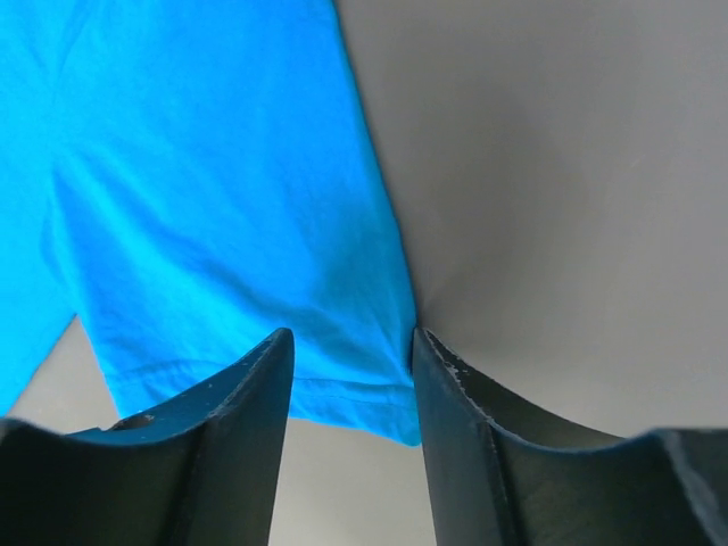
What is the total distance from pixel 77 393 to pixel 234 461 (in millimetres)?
230

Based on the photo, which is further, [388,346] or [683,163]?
[388,346]

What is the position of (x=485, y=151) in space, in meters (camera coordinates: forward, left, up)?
(0.118, -0.032, 0.033)

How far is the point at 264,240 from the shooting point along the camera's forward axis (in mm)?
154

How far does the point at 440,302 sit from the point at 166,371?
0.13 meters

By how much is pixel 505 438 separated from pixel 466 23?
0.316ft

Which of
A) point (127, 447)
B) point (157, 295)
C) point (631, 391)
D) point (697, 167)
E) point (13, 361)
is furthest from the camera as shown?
point (13, 361)

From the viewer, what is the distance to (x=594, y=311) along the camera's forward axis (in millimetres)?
124

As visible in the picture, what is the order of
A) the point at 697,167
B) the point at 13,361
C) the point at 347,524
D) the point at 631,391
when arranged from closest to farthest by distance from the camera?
the point at 697,167 → the point at 631,391 → the point at 347,524 → the point at 13,361

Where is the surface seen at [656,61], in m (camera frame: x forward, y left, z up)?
(0.097, -0.064, 0.047)

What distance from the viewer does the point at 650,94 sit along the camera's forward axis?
100mm

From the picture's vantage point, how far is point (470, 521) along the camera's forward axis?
0.07 m

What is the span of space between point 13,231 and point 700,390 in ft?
0.92

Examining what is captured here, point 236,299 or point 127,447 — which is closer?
point 127,447

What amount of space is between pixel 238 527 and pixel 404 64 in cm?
11.3

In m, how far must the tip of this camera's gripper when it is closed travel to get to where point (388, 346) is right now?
0.01

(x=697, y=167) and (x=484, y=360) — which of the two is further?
(x=484, y=360)

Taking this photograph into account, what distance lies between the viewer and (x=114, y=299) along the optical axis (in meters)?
0.19

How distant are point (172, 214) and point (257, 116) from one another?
0.176ft

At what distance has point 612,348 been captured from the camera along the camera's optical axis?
126 mm

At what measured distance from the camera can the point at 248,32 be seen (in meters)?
0.13

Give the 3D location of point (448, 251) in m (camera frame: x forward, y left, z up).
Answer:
(0.133, -0.025, 0.007)

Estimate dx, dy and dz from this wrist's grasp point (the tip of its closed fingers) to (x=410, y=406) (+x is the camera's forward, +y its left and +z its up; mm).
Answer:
(7, -20, -25)

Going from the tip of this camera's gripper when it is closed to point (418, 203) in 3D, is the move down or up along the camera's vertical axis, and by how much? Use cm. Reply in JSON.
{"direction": "up", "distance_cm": 4.2}

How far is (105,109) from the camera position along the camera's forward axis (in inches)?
6.17

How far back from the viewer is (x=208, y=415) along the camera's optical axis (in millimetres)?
76

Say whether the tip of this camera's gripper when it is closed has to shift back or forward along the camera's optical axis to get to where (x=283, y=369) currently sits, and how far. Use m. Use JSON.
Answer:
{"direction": "back", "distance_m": 0.024}
